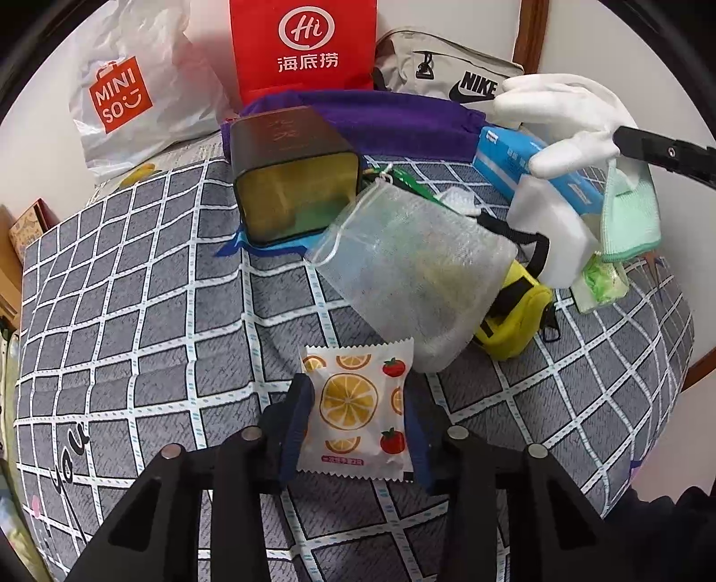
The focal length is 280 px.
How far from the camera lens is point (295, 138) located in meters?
0.150

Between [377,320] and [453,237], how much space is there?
6.1 centimetres

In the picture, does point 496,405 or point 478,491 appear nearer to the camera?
point 478,491

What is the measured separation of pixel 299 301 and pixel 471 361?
10.1cm

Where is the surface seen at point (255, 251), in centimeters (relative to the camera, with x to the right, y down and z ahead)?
(-6.6, -4.0, 17.5)

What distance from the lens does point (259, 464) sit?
6.7 cm

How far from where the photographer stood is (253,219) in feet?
0.524

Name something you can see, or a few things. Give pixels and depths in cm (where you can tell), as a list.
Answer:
- fruit-printed sachet (356,411): 10.9 cm
- dark green tin (295,179): 14.8 cm
- translucent mesh pouch (411,277)
- yellow case (514,323): 12.1 cm

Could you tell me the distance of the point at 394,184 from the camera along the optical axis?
177mm

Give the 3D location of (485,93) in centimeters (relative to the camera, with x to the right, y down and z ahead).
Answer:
(25.0, -41.3, 35.4)

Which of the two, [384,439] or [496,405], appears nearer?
[384,439]

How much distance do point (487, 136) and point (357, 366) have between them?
276 millimetres

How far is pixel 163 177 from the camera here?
20.8 centimetres

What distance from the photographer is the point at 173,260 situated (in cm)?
16.4

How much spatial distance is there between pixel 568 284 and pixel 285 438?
20.6 centimetres

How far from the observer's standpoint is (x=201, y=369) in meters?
0.124

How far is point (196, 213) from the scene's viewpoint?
0.185 metres

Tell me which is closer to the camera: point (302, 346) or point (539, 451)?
point (539, 451)
